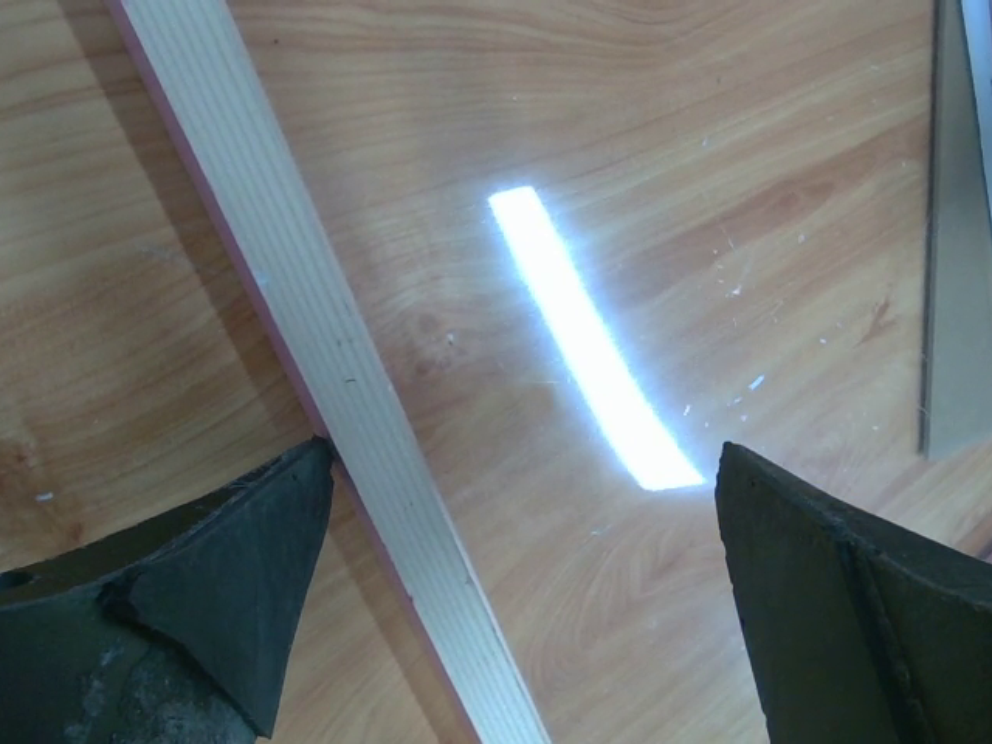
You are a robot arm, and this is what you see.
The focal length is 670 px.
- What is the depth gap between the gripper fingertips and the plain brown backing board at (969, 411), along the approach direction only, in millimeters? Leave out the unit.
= 104
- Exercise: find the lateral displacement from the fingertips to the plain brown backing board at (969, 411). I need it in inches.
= right: 8.2
